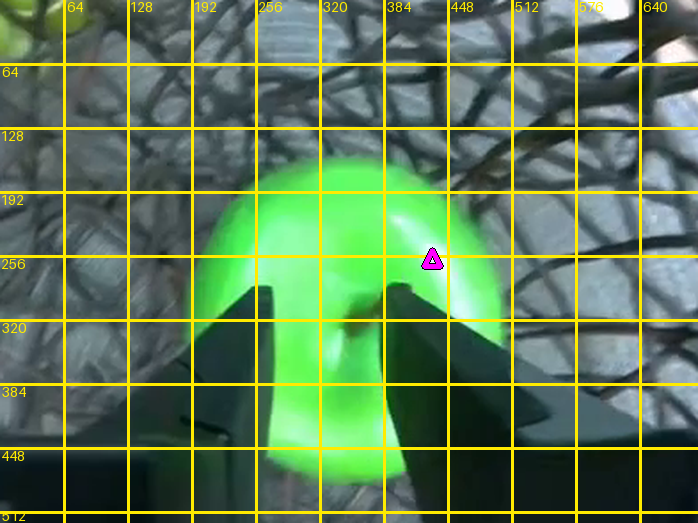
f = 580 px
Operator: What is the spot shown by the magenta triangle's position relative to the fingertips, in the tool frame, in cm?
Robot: About 2.2 cm to the right, 0.1 cm up and 2.2 cm forward.
